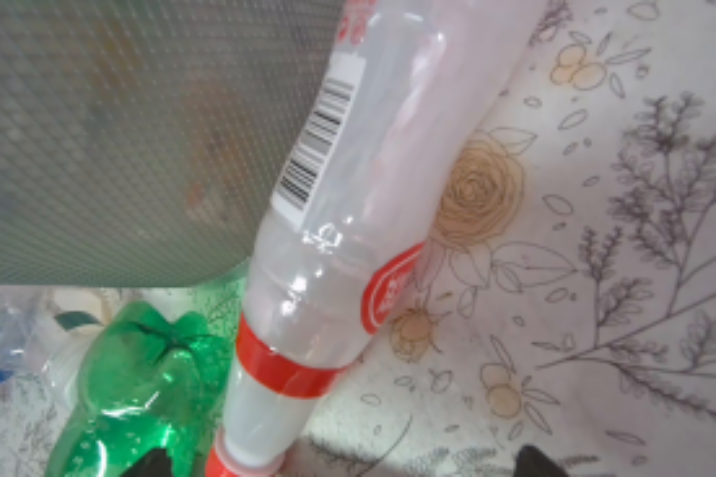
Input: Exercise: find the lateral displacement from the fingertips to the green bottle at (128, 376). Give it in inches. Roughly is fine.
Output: 4 to the left
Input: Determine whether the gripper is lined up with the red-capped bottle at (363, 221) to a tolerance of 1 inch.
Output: No
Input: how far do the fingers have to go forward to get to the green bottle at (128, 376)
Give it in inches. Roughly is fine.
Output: 2
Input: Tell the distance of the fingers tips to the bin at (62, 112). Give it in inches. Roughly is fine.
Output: 4
